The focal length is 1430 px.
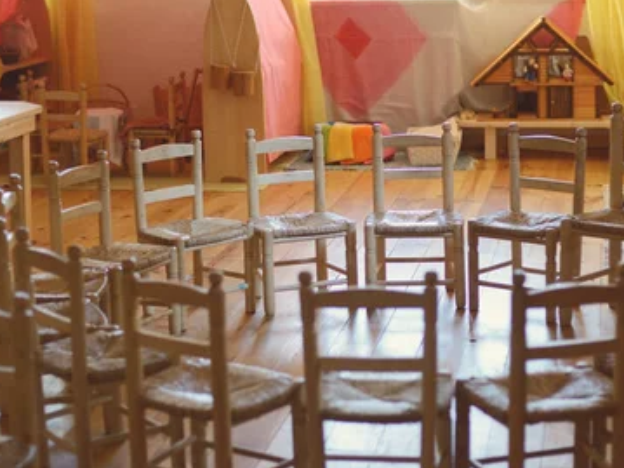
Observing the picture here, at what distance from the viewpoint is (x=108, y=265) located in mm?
4731

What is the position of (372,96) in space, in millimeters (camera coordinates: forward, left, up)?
(8909, -380, 858)

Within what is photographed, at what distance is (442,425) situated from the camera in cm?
361

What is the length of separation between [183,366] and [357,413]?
22.7 inches

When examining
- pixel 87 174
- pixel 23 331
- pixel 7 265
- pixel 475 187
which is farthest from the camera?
pixel 475 187

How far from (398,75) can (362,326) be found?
3845 mm

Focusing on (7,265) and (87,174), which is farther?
(87,174)

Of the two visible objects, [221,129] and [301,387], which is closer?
[301,387]

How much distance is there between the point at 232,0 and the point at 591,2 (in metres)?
2.23

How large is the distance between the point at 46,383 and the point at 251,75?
3373 mm

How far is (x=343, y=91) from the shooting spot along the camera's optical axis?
897cm

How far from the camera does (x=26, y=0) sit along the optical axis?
29.1ft

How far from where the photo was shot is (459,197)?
7.46 meters

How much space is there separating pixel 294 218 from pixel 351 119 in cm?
354

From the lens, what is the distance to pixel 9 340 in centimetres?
339

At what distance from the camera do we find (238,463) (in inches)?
156

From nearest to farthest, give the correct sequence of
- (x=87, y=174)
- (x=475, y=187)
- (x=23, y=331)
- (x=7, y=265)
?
(x=23, y=331) → (x=7, y=265) → (x=87, y=174) → (x=475, y=187)

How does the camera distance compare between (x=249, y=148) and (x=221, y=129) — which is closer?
(x=249, y=148)

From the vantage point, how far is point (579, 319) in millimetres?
5265

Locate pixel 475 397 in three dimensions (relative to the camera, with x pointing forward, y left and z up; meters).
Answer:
(3.50, -0.40, -0.40)

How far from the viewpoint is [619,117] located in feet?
17.2

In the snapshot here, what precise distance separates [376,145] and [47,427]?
73.2 inches

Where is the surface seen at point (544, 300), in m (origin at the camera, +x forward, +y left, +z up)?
(3.27, -0.53, -0.15)
